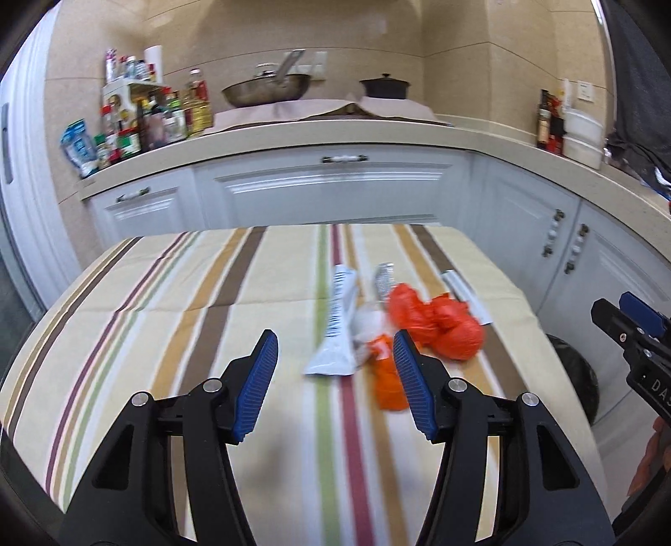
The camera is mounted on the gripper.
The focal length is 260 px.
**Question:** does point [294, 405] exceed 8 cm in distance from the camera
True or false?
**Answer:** true

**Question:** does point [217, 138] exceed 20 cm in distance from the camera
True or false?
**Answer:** true

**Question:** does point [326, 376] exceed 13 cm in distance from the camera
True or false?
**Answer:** true

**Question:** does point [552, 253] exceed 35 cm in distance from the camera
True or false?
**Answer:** true

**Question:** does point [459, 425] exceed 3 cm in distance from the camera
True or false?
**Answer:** true

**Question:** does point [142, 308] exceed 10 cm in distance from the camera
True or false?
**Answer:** true

